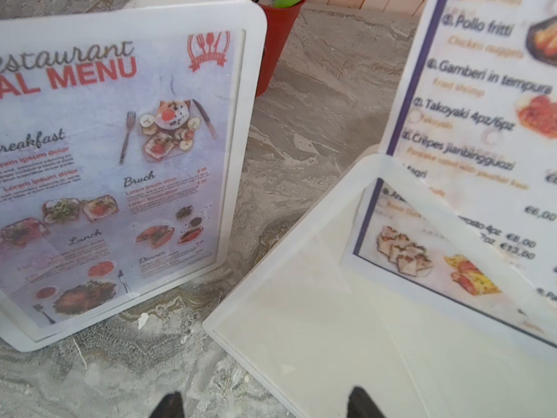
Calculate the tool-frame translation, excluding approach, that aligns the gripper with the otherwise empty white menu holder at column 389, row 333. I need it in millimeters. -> 68 millimeters right, 48 millimeters down
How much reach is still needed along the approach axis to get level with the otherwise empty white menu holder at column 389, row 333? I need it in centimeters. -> Around 7.2 centimeters
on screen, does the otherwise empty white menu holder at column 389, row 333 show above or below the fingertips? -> Above
